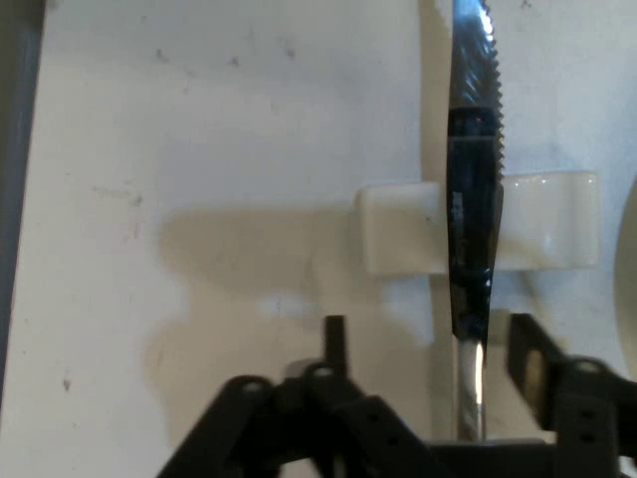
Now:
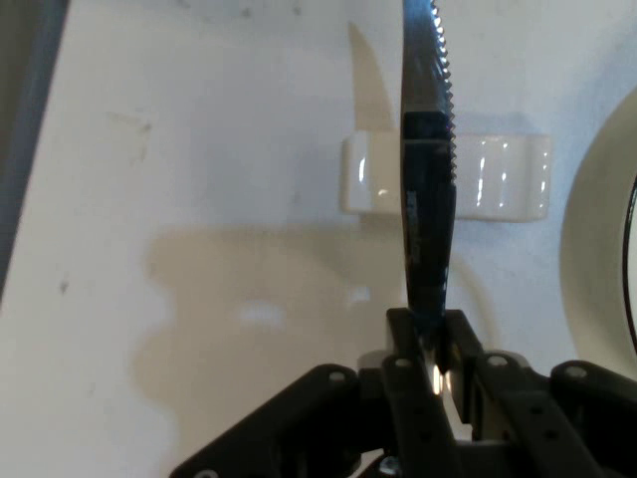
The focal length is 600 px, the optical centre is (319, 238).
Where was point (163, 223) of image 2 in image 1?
[168, 301]
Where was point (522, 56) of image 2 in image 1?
[550, 78]
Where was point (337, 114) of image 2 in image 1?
[348, 162]
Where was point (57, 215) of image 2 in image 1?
[51, 303]
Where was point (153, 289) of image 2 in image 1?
[165, 374]
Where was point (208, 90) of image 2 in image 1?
[201, 150]
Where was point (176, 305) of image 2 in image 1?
[192, 389]
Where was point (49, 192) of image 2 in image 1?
[39, 279]
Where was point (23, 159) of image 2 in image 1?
[7, 245]
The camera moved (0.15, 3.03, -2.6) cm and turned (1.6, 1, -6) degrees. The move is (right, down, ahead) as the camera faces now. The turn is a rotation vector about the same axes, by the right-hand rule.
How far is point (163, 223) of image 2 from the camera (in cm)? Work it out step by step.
Same point in image 1: (168, 301)
Lens distortion: small
With the camera's turn undone = (168, 301) rotated by (-1.6, -1, 6) degrees = (150, 301)
Parallax in y = 301 − 223 = 78 px
Pixels from centre = 301 − 238 = 63 px
Depth = (focal length × move down − pixels from centre × move ahead) ÷ parallax = (600 × 3.03 − 63 × (-2.6)) ÷ 78 = (1818 − (-163.8)) ÷ 78 = 1981.8 ÷ 78 = 25.4 cm
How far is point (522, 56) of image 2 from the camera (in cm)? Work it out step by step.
Same point in image 1: (550, 78)
Lens distortion: small
With the camera's turn undone = (550, 78) rotated by (-1.6, -1, 6) degrees = (551, 121)
Parallax in y = 121 − 56 = 65 px
Pixels from centre = 121 − 238 = -117 px
Depth = (focal length × move down − pixels from centre × move ahead) ÷ parallax = (600 × 3.03 − (-117) × (-2.6)) ÷ 65 = (1818 − 304.2) ÷ 65 = 1513.8 ÷ 65 = 23.3 cm
